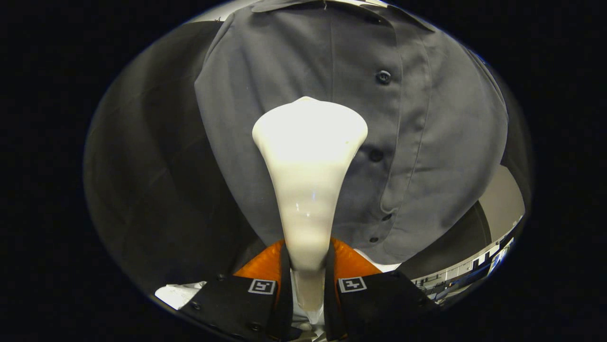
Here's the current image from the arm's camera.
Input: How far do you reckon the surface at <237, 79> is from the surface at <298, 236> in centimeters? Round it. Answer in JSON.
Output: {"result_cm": 20}
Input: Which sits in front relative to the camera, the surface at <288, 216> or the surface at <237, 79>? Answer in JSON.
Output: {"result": "surface at <288, 216>"}
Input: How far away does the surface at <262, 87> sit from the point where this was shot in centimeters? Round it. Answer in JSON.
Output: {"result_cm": 14}
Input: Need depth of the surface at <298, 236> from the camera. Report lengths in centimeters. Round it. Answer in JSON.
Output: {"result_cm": 10}
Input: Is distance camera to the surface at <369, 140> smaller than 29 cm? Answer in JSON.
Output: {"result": true}
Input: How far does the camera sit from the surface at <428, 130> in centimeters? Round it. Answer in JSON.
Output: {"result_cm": 14}
